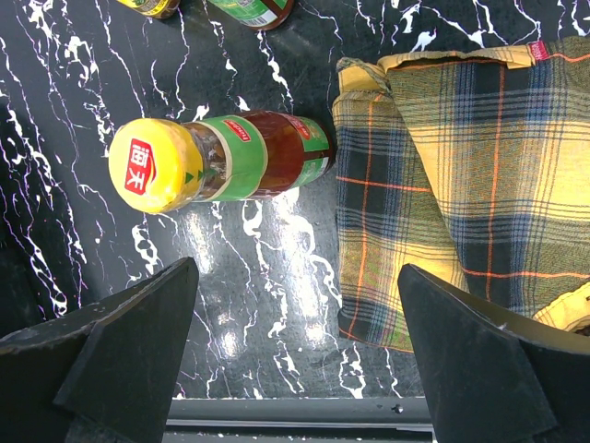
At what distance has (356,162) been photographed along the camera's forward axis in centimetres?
26.6

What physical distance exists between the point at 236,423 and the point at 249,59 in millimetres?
369

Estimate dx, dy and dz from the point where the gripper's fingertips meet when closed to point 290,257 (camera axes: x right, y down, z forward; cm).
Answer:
(-0.5, 1.0, 17.6)

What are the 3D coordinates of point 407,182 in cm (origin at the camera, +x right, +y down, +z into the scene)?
(7.6, -3.0, 25.3)

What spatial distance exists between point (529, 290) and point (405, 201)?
98 mm

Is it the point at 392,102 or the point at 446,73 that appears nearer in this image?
the point at 446,73

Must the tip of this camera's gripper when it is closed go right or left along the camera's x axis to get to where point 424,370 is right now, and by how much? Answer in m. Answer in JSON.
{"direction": "right", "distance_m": 0.044}

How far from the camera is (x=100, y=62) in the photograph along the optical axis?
34.1 centimetres

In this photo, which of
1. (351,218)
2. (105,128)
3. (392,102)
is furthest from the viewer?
(105,128)

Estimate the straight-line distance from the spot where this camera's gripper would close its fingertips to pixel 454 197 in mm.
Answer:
132

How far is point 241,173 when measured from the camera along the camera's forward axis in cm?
15.8

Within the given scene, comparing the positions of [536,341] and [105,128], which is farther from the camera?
[105,128]

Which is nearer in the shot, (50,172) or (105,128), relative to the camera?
(105,128)

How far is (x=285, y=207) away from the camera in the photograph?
0.32 meters

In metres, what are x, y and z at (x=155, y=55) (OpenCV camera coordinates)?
(-0.129, -0.153, 0.322)

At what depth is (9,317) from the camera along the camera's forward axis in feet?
1.35

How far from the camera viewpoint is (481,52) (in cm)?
21.5

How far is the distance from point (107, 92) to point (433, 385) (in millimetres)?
372

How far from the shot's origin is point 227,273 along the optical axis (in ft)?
1.15

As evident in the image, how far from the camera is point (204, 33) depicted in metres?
0.30

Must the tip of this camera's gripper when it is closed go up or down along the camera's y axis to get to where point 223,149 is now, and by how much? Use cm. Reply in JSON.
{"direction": "up", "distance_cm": 5.0}

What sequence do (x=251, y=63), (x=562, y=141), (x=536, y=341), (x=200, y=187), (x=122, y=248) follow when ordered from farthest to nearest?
(x=122, y=248)
(x=251, y=63)
(x=562, y=141)
(x=200, y=187)
(x=536, y=341)

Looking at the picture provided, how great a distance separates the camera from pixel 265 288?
341 mm

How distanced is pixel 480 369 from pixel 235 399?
0.35 metres

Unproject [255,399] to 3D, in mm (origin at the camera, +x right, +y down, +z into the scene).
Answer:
(-45, 181, 374)

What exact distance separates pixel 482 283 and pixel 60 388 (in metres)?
0.24

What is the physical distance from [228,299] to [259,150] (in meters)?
0.22
